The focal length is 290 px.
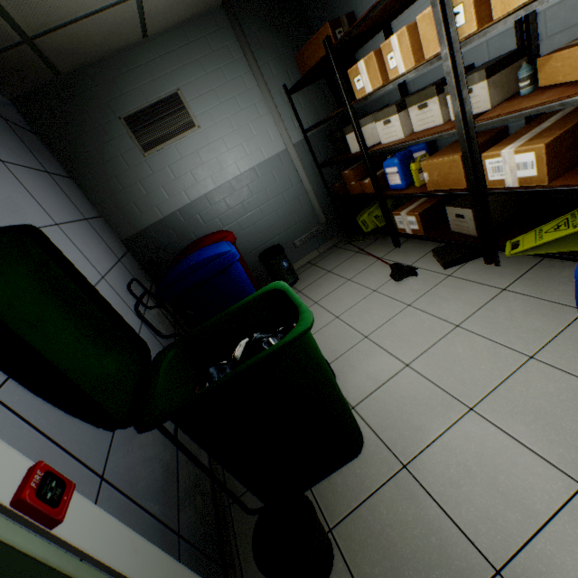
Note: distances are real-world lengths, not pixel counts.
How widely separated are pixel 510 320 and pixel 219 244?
253 centimetres

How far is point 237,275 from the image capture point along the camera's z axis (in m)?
2.69

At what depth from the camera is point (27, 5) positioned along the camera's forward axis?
2084 mm

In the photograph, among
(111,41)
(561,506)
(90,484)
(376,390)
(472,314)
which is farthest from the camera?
(111,41)

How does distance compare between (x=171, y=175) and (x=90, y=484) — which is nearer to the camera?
(x=90, y=484)

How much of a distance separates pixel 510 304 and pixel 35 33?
14.1 ft

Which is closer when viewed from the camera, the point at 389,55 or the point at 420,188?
the point at 389,55

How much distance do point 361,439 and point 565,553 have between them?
84 cm

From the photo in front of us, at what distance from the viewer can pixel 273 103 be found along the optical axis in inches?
150

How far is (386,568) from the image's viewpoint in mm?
1258

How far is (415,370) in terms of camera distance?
79.4 inches

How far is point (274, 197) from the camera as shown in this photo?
420 cm

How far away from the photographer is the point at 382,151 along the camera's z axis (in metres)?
2.91

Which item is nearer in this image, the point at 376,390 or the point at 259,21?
the point at 376,390

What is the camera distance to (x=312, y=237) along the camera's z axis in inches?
177

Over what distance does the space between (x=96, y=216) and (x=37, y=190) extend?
111cm

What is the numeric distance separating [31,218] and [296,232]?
318cm

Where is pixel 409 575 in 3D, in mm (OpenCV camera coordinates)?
(504, 1198, 1207)

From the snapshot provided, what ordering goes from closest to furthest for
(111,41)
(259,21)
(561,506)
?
(561,506)
(111,41)
(259,21)

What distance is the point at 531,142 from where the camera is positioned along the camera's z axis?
1.85 metres

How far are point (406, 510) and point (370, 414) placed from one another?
57cm

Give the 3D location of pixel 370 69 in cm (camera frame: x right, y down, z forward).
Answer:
(72, -194, 254)

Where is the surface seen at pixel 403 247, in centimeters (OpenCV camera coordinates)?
(140, -50, 355)
